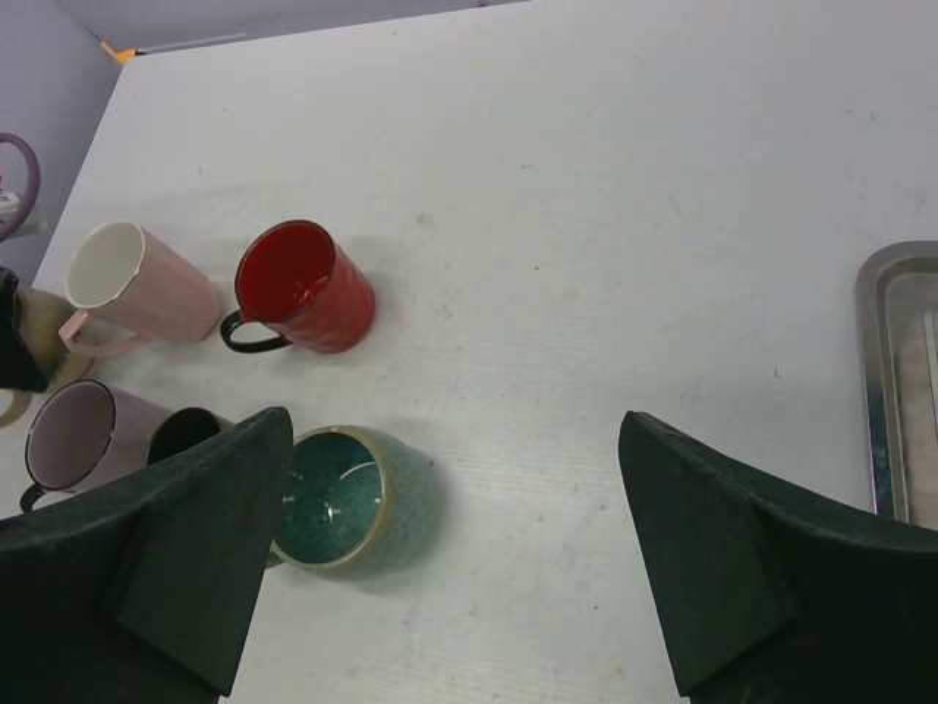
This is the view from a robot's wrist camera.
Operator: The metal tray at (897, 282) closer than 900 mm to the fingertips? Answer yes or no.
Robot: Yes
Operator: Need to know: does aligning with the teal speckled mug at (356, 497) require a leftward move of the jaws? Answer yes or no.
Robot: Yes
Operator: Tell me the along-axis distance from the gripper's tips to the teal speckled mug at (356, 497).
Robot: 11.8 cm from the fingertips.
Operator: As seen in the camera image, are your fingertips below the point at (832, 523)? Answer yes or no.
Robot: No.
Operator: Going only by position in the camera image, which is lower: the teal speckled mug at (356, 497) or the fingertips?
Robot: The teal speckled mug at (356, 497) is lower in the camera image.
